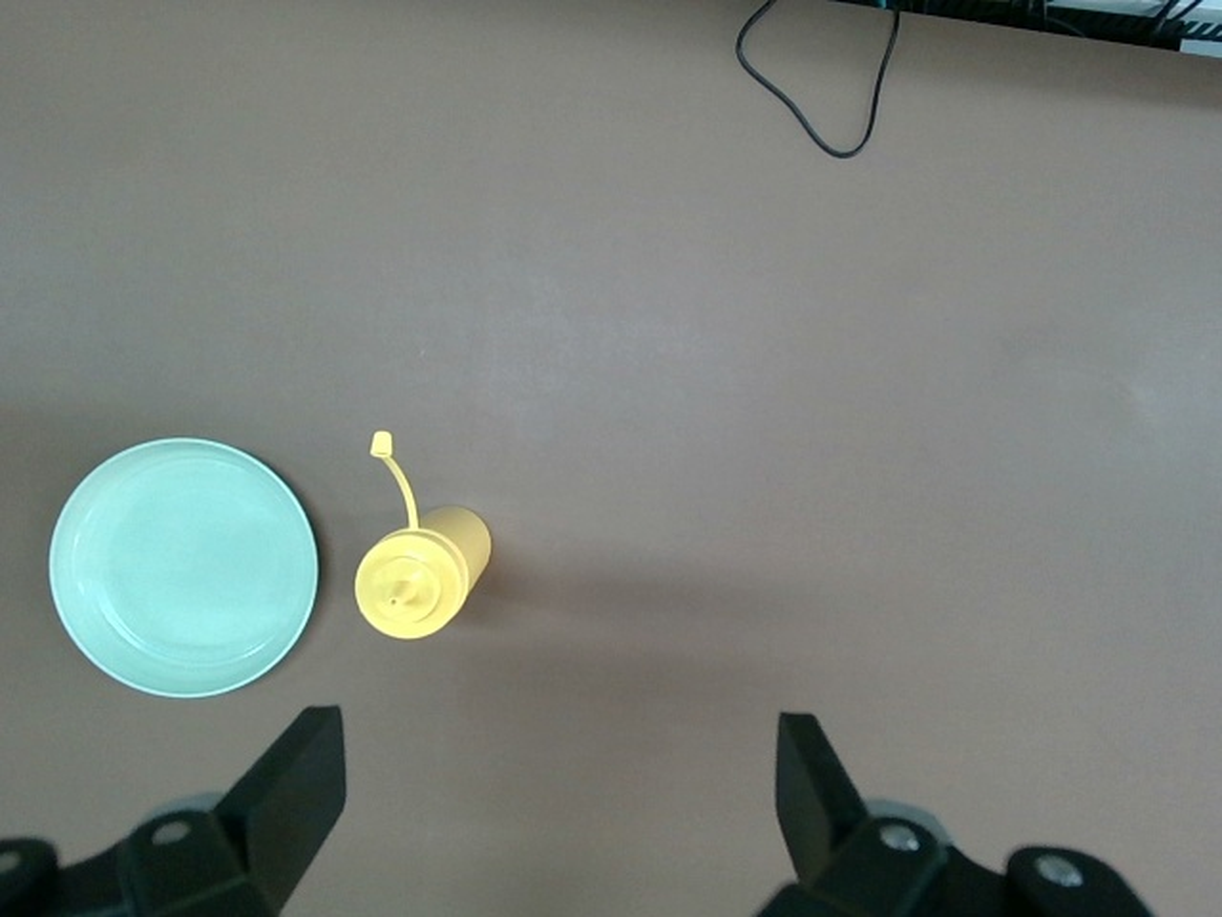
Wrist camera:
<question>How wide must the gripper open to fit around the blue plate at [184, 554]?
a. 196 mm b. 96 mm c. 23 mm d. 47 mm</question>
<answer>a.</answer>
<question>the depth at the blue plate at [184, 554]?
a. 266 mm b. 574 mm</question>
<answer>b.</answer>
